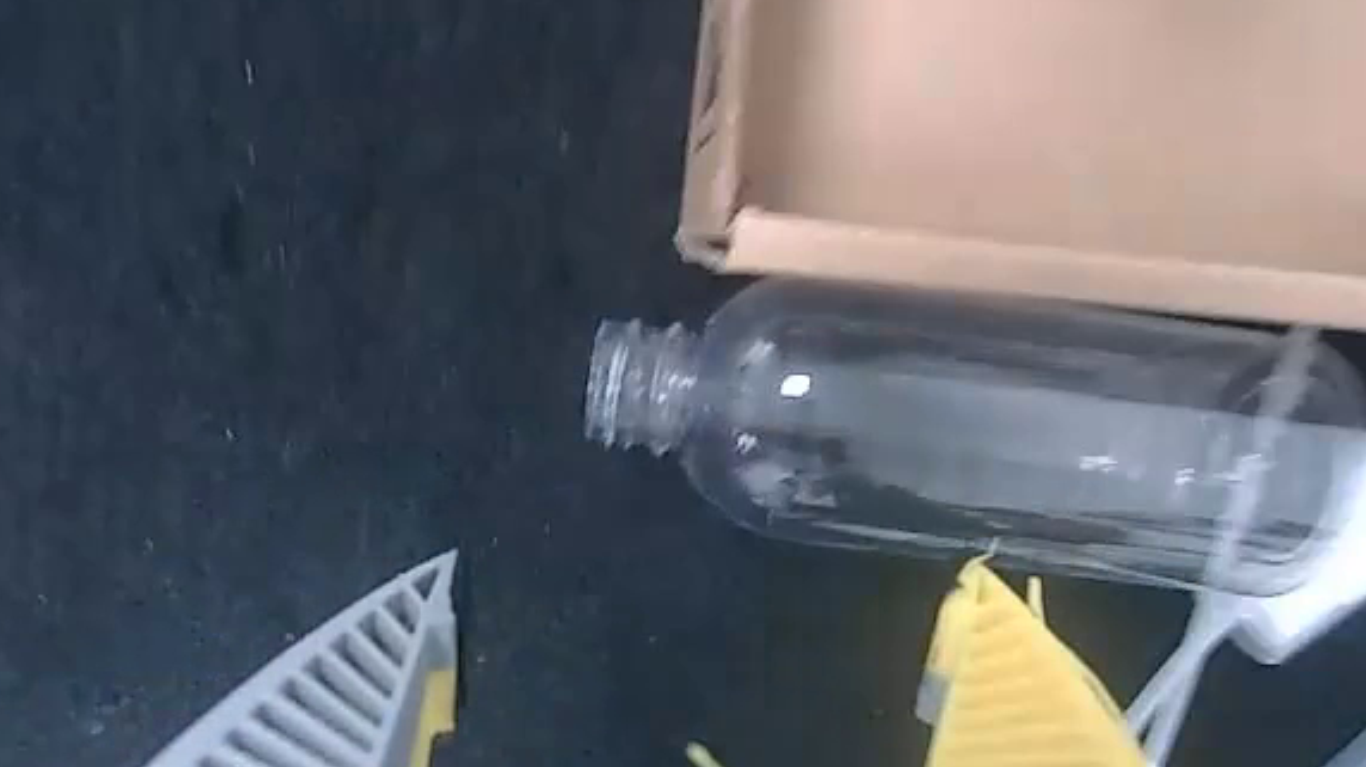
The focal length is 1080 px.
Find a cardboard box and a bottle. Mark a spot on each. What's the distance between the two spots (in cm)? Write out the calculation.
Cardboard box: pixel (1085, 84), depth ≈ 18.0 cm
Bottle: pixel (1075, 440), depth ≈ 15.2 cm
Gap in the image plane ≈ 6.0 cm
Depth gap = 18.0 - 15.2 = 2.8 cm
Distance = √(gap in the image plane² + depth gap²) = √(6.0² + 2.8²) = 6.6 cm
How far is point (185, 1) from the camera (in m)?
0.174
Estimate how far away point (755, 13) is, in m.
0.175
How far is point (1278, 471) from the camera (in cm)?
15.1
